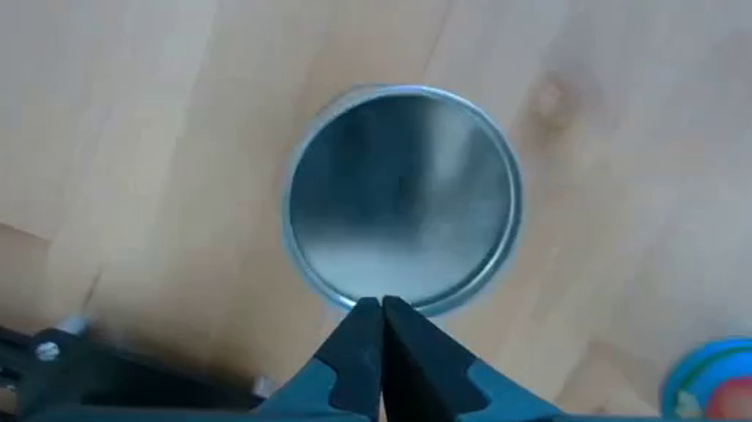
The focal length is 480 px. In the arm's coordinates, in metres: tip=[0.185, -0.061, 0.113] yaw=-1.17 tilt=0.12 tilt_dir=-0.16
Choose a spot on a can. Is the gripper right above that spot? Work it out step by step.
Can: pixel (402, 197)
Going straight down, the gripper lands at: (358, 267)
Error right in the picture ≈ 0.012 m
Error up in the picture ≈ 0.021 m
Picture right, in the arm's axes = (cos(yaw), sin(yaw)) = (cos(-1.17), sin(-1.17)) = (0.390, -0.921)
Picture up, in the arm's axes = (-sin(yaw), cos(yaw)) = (0.921, 0.390)
Move = error right · picture right + error up · picture up = 0.012 · (0.390, -0.921) + 0.021 · (0.921, 0.390) = (0.024, -0.003) m
Target = tip + move = (0.185, -0.061) + (0.024, -0.003) = (0.209, -0.064) m
Distance to move = √(0.024² + (-0.003)²) = 0.024 m
Lined up (within 0.02 m)? 0.024 ≥ 0.02, so no
